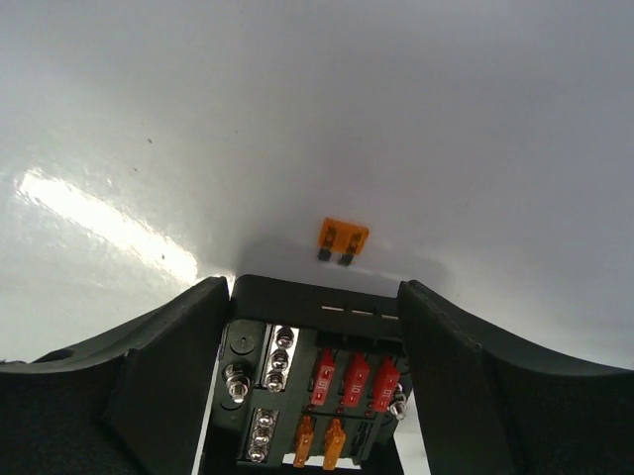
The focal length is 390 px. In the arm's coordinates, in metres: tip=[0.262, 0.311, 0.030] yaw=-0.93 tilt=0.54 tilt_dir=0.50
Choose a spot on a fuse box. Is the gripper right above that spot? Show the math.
Fuse box: pixel (317, 380)
Spot straight below the gripper: (303, 270)
Offset right in the image ≈ 0.004 m
Offset up in the image ≈ -0.033 m
Image right, in the arm's axes = (cos(yaw), sin(yaw)) = (cos(-0.93), sin(-0.93)) = (0.598, -0.802)
Image up, in the arm's axes = (-sin(yaw), cos(yaw)) = (0.802, 0.598)
Move = offset right × image right + offset up × image up = 0.004 × (0.598, -0.802) + (-0.033) × (0.802, 0.598) = (-0.024, -0.023) m
New position = tip + move = (0.262, 0.311) + (-0.024, -0.023) = (0.238, 0.288) m
Length of the move = √((-0.024)² + (-0.023)²) = 0.033 m
Lined up (within 0.02 m)? 0.033 ≥ 0.02, so no
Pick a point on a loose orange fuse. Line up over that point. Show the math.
Loose orange fuse: pixel (344, 238)
Spot straight below the gripper: (303, 270)
Offset right in the image ≈ 0.017 m
Offset up in the image ≈ 0.014 m
Image right, in the arm's axes = (cos(yaw), sin(yaw)) = (cos(-0.93), sin(-0.93)) = (0.598, -0.802)
Image up, in the arm's axes = (-sin(yaw), cos(yaw)) = (0.802, 0.598)
Move = offset right × image right + offset up × image up = 0.017 × (0.598, -0.802) + 0.014 × (0.802, 0.598) = (0.021, -0.005) m
New position = tip + move = (0.262, 0.311) + (0.021, -0.005) = (0.283, 0.306) m
Length of the move = √(0.021² + (-0.005)²) = 0.022 m
Lined up already (within 0.02 m)? 0.022 ≥ 0.02, so no
